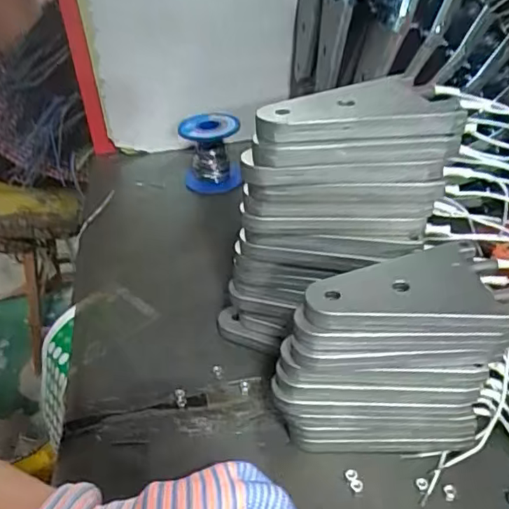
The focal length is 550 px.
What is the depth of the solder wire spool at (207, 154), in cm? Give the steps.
Edge pixels: (209, 113), (209, 194)
Actual size ≈ 8.6 cm
Size in pixels = 194 − 113 = 81 px
Distance = focal length × actual size ÷ size in pixels = 550 × 8.6 ÷ 81 = 58.4 cm
